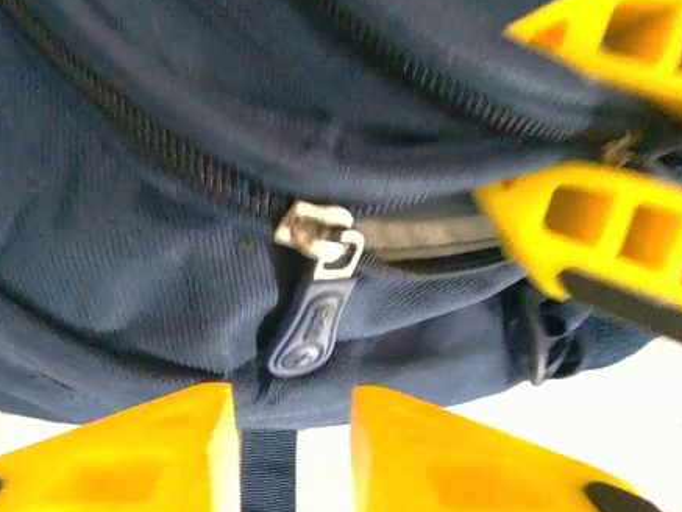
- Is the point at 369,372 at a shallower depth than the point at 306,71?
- no
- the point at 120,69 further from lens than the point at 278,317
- no
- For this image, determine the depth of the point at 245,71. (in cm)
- 9.8 centimetres
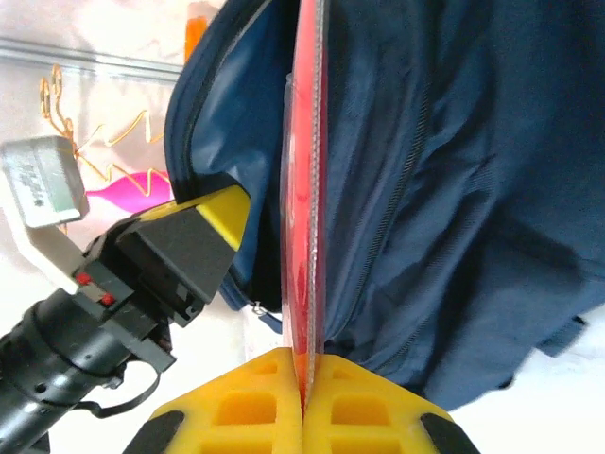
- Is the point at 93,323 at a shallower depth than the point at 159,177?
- yes
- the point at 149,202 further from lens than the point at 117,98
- no
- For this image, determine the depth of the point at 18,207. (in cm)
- 17.2 centimetres
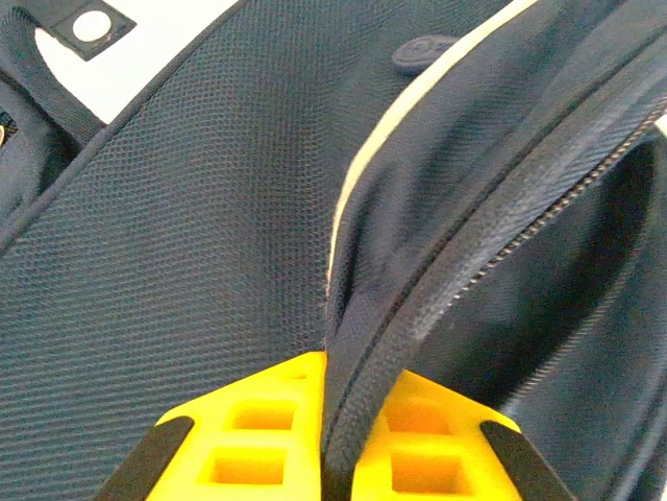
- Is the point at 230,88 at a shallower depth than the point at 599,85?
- no
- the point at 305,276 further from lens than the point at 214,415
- yes
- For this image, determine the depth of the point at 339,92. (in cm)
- 14.4 centimetres
